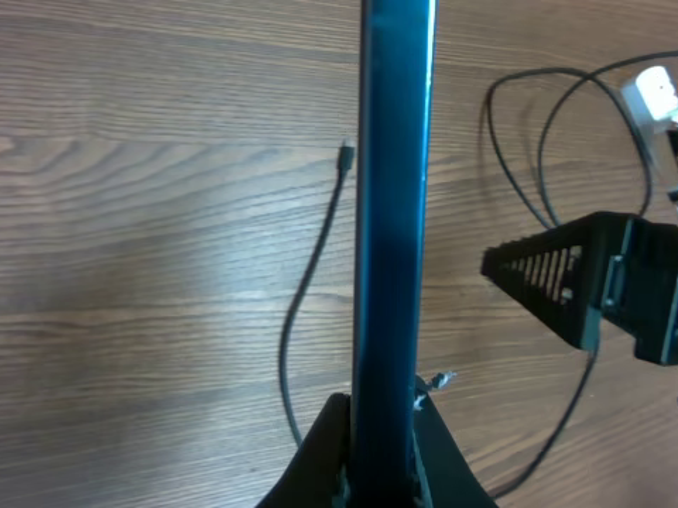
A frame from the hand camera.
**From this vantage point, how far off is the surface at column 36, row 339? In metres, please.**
0.322

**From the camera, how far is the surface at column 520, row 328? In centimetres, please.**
46.1

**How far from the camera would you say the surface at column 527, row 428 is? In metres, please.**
0.454

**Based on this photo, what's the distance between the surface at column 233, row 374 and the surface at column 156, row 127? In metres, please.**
0.201

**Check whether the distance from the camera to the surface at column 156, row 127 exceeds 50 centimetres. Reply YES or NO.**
NO

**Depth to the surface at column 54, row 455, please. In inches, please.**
12.6

